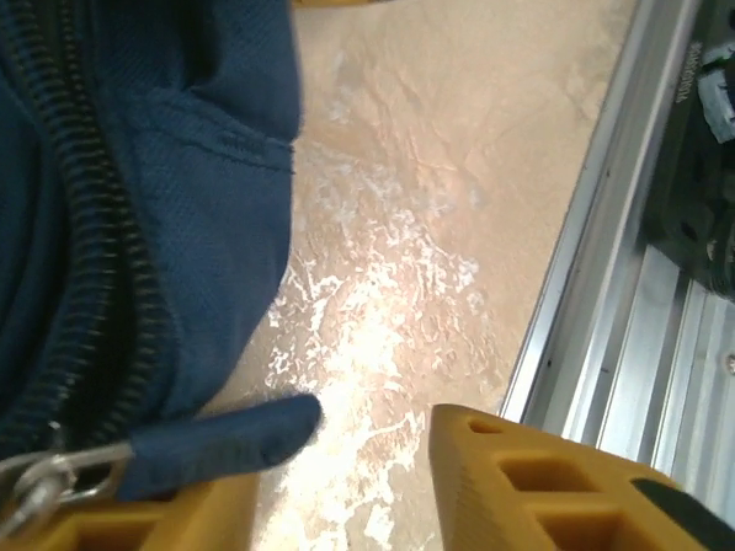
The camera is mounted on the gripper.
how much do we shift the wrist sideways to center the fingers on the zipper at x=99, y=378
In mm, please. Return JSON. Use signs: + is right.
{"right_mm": -36}

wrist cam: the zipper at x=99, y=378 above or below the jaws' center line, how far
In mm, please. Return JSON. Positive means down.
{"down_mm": -26}

